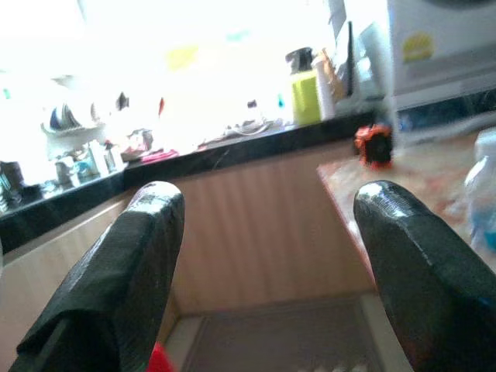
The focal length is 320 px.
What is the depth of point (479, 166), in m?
0.247
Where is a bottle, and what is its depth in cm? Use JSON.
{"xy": [479, 181], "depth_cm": 24.7}
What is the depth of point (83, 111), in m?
1.410
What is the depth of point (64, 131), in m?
1.366
